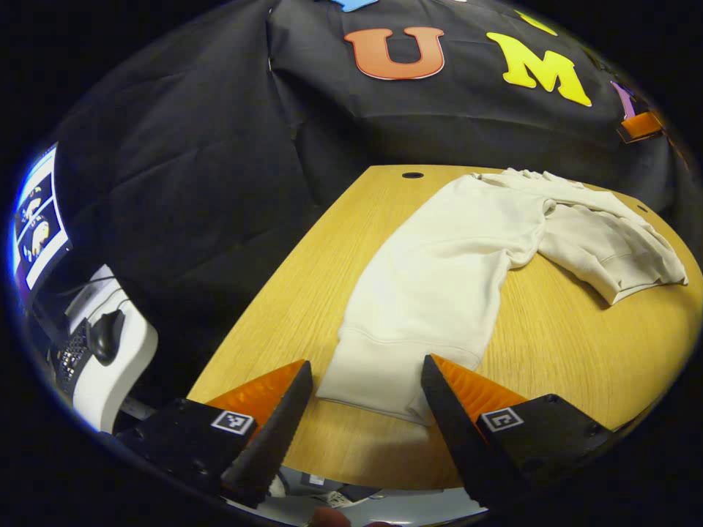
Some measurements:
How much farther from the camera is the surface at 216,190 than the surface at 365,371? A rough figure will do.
0.41 m.
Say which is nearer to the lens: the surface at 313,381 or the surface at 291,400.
The surface at 291,400.
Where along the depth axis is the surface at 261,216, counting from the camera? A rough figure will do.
0.67 m.
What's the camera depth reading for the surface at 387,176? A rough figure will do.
0.54 m.
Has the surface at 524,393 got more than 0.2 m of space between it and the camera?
No.
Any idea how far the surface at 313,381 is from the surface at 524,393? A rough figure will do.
0.15 m.
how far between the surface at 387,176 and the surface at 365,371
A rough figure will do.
0.52 m.
